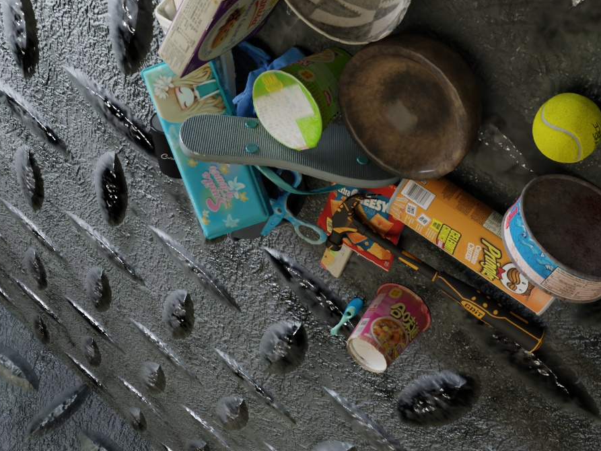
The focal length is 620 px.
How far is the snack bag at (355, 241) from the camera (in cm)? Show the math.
Opposite edges: (338, 190), (338, 276)
Actual span across the line of sight ~ 11.9 cm
Span in pixels = 276 - 190 = 86 px
Depth = focal length * actual span / span in pixels = 620 * 11.9 / 86 = 85.8 cm
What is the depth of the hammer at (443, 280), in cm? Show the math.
Opposite edges: (333, 221), (543, 329)
Actual span across the line of sight ~ 31.3 cm
Span in pixels = sqrt((543 - 333)**2 + (329 - 221)**2) = 236 px
Depth = focal length * actual span / span in pixels = 620 * 31.3 / 236 = 82.2 cm
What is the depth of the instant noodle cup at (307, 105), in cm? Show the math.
Opposite edges: (301, 58), (301, 150)
Actual span across the line of sight ~ 10.8 cm
Span in pixels = 150 - 58 = 92 px
Depth = focal length * actual span / span in pixels = 620 * 10.8 / 92 = 72.8 cm
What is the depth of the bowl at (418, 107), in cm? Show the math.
Opposite edges: (410, 34), (410, 179)
Actual span across the line of sight ~ 15.8 cm
Span in pixels = 179 - 34 = 145 px
Depth = focal length * actual span / span in pixels = 620 * 15.8 / 145 = 67.6 cm
